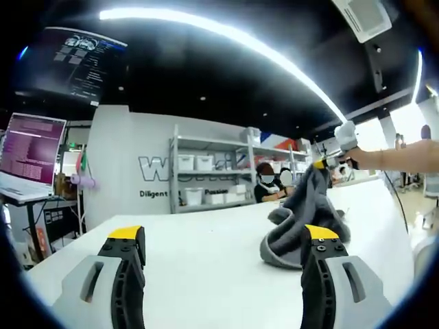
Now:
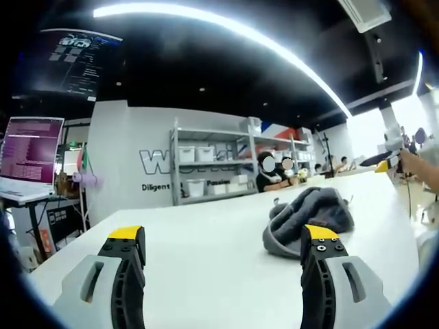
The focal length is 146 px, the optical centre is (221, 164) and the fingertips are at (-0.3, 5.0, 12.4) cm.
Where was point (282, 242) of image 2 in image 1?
[277, 254]
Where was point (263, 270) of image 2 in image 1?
[260, 278]
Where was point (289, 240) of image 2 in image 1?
[285, 251]
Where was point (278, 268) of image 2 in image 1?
[274, 277]
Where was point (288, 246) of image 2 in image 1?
[283, 257]
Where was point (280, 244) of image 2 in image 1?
[275, 255]
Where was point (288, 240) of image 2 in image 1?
[284, 251]
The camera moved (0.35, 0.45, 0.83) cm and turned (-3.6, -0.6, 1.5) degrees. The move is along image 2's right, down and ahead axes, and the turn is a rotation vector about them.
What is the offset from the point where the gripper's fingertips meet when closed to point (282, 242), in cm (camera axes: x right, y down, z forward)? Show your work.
Same point in image 1: (277, 254)
Lens distortion: too large to triangulate
Depth by eye ≈ 22.3 cm
Right of the camera ≈ 11.1 cm
Down from the camera ≈ 14.5 cm
From the fingertips = (right, down, depth) − fingertips = (11.1, 14.5, 22.3) − (-0.3, 5.0, 12.4) = (11.4, 9.5, 9.9) cm
Is that point where the fingertips would close? no
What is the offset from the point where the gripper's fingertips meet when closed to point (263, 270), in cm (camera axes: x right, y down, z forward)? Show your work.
Same point in image 1: (260, 278)
Lens distortion: too large to triangulate
Depth by eye ≈ 16.9 cm
Right of the camera ≈ 6.3 cm
Down from the camera ≈ 15.9 cm
From the fingertips = (right, down, depth) − fingertips = (6.3, 15.9, 16.9) − (-0.3, 5.0, 12.4) = (6.6, 10.9, 4.5) cm
Is that point where the fingertips would close? no
